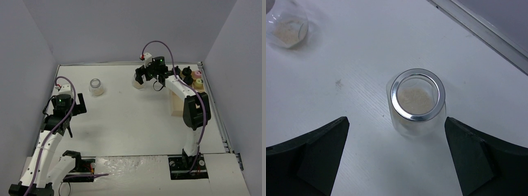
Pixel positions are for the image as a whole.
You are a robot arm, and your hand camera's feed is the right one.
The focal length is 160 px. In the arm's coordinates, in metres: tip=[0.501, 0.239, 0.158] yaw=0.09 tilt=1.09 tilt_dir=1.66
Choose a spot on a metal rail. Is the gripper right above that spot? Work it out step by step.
Metal rail: at (479, 28)
Spot straight below the gripper: (397, 127)
Offset right in the picture: about 0.174 m
Offset up in the picture: about 0.205 m
Picture right, in the arm's axes = (cos(yaw), sin(yaw)) = (cos(0.09), sin(0.09)) = (0.996, 0.090)
Picture up, in the arm's axes = (-sin(yaw), cos(yaw)) = (-0.090, 0.996)
Move = offset right * picture right + offset up * picture up = 0.174 * (0.996, 0.090) + 0.205 * (-0.090, 0.996) = (0.155, 0.220) m
New position = tip + move = (0.501, 0.239) + (0.155, 0.220) = (0.656, 0.459) m
Length of the move = sqrt(0.155^2 + 0.220^2) = 0.269 m
Lined up (within 0.02 m)? 0.269 >= 0.02, so no
